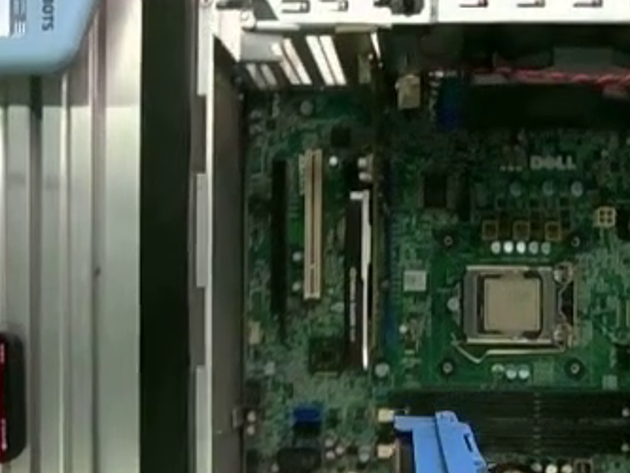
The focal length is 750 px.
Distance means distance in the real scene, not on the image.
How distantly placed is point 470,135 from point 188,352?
0.226 m

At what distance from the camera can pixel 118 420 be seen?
47.4 centimetres

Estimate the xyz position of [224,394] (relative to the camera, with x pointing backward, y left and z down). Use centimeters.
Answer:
(-41.9, 5.0, 8.8)

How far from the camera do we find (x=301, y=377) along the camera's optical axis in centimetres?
44.0

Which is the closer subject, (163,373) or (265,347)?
(163,373)

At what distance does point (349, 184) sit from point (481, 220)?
8.0 cm

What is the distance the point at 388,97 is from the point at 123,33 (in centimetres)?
17.4

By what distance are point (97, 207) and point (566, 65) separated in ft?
1.006

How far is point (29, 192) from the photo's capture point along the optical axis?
491 millimetres

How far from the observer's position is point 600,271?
421 millimetres

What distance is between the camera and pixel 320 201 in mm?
435

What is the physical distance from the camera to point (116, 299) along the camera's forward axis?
1.571 ft

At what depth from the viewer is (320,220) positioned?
43.4 centimetres

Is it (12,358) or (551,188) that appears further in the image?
(12,358)

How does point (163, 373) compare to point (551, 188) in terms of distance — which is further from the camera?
point (551, 188)

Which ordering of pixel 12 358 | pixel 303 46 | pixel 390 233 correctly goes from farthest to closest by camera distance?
pixel 12 358 > pixel 390 233 > pixel 303 46

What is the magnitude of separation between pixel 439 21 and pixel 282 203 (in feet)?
0.594

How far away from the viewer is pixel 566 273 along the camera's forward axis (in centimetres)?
42.0

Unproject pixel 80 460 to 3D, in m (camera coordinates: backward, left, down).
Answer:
(-0.475, 0.145, 0.140)

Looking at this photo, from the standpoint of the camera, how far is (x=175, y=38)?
302mm

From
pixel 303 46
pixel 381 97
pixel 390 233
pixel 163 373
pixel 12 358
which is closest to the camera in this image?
pixel 163 373

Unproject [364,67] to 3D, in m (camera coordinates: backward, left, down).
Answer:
(-0.380, -0.025, -0.085)

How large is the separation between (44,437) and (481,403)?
0.271 meters
